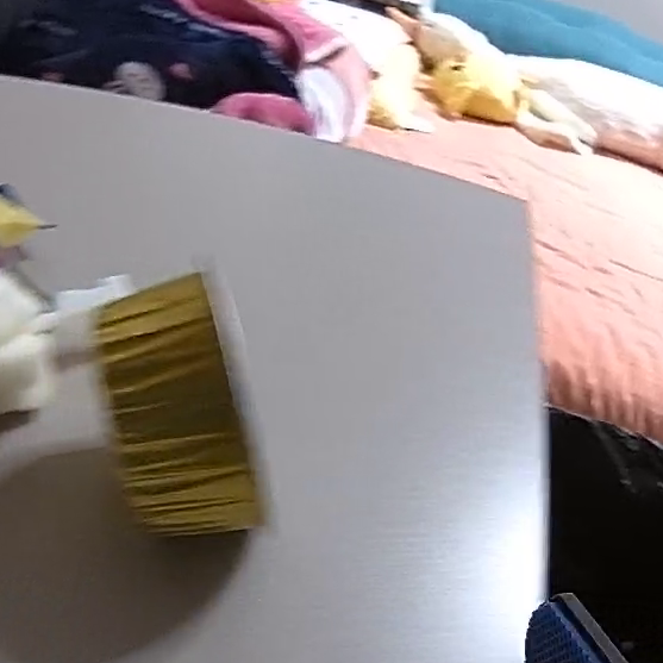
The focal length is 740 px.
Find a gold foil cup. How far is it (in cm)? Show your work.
Position in the image: (179, 436)
Opposite edges: (145, 289), (201, 533)
Size in the image = sqrt((201 - 145)^2 + (533 - 289)^2) = 250 px
Physical size ≈ 6.4 cm
Distance = focal length * physical size / size in the image = 740 * 6.4 / 250 = 18.9 cm
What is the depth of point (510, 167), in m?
1.219
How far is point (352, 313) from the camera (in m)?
0.319
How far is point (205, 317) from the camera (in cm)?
17.5
